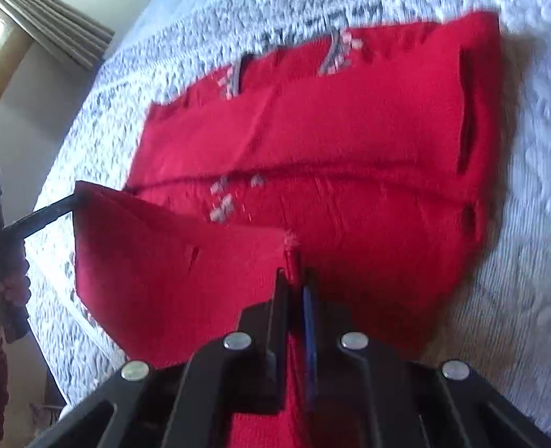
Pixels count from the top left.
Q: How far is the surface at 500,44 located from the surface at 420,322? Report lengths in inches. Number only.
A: 8.5
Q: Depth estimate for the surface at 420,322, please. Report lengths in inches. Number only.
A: 6.6
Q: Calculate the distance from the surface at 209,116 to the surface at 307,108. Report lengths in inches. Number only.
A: 6.0
